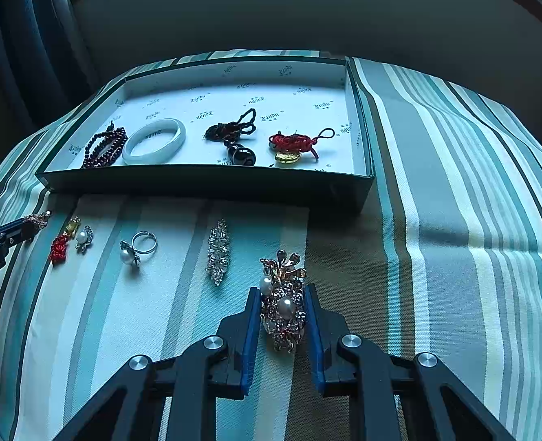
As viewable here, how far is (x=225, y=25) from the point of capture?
55.8cm

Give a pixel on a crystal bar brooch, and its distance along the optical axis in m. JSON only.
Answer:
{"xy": [219, 249], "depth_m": 0.147}

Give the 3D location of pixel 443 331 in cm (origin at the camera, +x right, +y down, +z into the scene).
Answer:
(10.2, 6.5, 11.1)

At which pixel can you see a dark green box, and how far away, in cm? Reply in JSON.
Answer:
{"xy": [206, 187], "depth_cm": 16.6}

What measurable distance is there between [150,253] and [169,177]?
54 millimetres

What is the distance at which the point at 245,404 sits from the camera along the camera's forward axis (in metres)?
0.102

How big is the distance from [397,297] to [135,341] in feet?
0.526

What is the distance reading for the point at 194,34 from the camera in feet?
1.926

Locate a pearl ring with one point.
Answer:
[137,247]

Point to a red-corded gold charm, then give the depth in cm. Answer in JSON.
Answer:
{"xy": [295, 147], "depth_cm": 19.0}

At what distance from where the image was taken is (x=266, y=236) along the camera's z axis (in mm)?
158

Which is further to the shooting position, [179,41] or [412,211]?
[179,41]

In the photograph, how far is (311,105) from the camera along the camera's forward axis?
0.809ft

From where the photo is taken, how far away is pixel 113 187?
0.597 ft

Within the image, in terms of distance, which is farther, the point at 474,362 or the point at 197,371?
the point at 474,362

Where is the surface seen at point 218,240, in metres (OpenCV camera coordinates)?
(-0.032, 0.012, 0.150)

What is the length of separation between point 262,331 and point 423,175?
17.6cm

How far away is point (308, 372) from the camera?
0.361 ft

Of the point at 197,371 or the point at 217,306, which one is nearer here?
the point at 197,371

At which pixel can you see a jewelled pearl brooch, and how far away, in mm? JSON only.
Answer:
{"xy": [283, 301], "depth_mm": 110}

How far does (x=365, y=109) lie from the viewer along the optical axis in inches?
9.70

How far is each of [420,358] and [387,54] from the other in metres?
0.785

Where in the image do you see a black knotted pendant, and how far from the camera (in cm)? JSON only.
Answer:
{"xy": [234, 138], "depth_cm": 21.0}
